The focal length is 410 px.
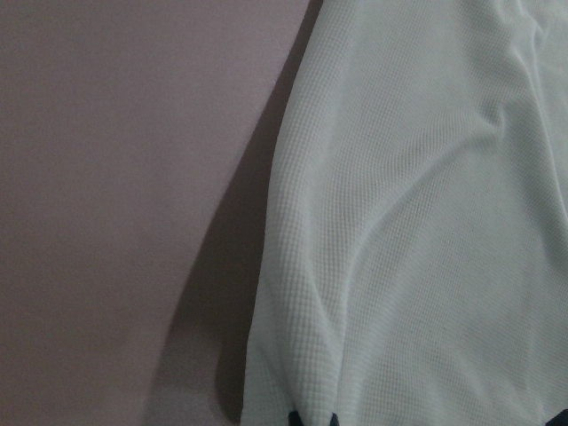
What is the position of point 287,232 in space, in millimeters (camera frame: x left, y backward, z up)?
(-1, -166, -7)

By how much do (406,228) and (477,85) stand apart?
11.9cm

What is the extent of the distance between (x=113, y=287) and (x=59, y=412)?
0.046 metres

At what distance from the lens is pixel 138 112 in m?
0.169

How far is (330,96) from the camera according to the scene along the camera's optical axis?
0.684 feet

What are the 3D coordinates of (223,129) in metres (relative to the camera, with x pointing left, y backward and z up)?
(0.028, -0.187, 0.039)

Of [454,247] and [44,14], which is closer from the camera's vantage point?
[44,14]

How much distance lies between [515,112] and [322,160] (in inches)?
6.56

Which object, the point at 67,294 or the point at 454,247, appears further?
the point at 454,247

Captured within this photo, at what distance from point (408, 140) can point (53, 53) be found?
0.589 ft

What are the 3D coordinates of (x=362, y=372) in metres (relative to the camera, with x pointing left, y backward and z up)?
(-0.039, -0.207, -0.079)

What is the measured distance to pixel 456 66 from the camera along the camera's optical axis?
0.268 metres

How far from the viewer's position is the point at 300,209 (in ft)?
0.571

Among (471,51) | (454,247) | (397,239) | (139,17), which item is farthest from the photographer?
(471,51)

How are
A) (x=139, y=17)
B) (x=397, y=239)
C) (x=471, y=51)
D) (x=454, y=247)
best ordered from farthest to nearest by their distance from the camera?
(x=471, y=51)
(x=454, y=247)
(x=397, y=239)
(x=139, y=17)

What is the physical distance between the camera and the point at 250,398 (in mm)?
166

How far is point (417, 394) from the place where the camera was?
22.4cm

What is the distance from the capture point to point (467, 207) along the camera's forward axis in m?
0.261

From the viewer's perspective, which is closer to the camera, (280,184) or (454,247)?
(280,184)

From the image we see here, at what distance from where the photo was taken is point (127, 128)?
0.166 meters

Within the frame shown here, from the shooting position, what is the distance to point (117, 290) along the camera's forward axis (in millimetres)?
159

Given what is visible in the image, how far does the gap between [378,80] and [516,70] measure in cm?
11.8

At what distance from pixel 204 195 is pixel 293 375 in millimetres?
83
